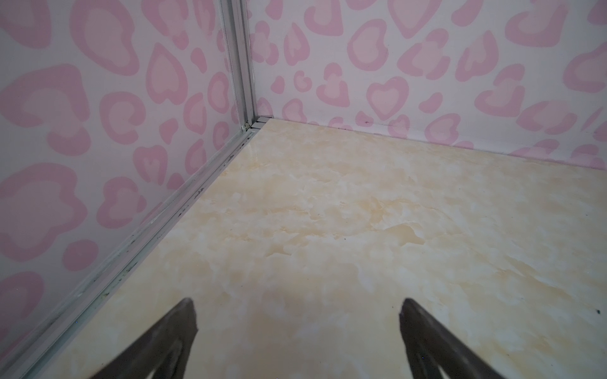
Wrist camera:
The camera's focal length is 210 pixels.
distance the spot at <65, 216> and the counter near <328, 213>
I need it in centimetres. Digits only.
29.1
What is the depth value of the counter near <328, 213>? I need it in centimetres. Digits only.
27.1
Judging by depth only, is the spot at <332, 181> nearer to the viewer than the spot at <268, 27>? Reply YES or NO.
YES
